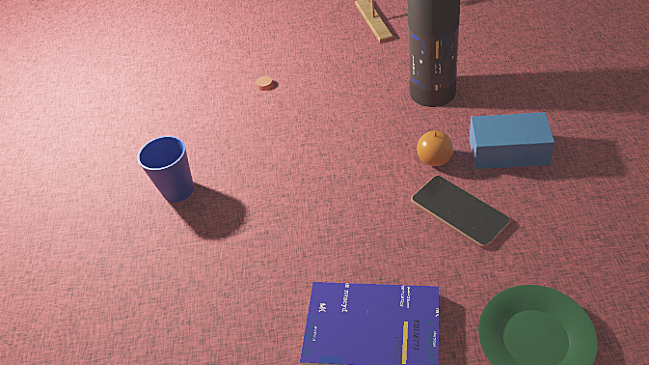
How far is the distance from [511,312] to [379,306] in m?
0.182

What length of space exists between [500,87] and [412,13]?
0.254 meters

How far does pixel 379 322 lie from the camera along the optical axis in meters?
0.836

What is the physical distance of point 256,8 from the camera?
1436 mm

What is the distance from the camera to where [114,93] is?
1.282m

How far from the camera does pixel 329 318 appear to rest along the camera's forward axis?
85.1 cm

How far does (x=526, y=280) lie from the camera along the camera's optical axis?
0.875m

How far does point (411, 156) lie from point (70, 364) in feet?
2.001

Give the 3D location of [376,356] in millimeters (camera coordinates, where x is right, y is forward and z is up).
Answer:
(68, 804, -227)

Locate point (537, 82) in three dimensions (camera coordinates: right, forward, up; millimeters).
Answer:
(405, 1154, 190)

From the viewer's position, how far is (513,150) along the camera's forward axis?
0.990m

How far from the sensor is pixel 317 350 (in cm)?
82.2

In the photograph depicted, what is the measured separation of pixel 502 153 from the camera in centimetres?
99.6

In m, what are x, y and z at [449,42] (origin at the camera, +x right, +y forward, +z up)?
(0.214, 1.043, 0.239)

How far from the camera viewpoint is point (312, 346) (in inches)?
32.54

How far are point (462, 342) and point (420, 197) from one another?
25.5cm
